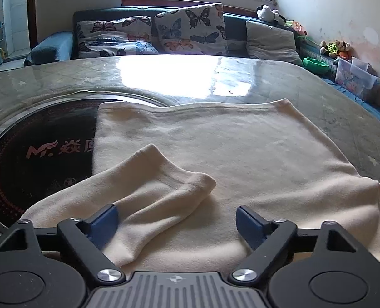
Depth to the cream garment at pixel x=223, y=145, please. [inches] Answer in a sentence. The depth is 9.3 inches.
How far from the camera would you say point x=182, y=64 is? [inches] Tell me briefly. 18.1 inches.
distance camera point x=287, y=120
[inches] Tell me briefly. 11.6 inches from the camera.
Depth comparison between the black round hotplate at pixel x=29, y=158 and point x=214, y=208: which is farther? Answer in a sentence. The black round hotplate at pixel x=29, y=158 is more distant.
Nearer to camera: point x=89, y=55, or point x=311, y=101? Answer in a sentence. It's point x=311, y=101.
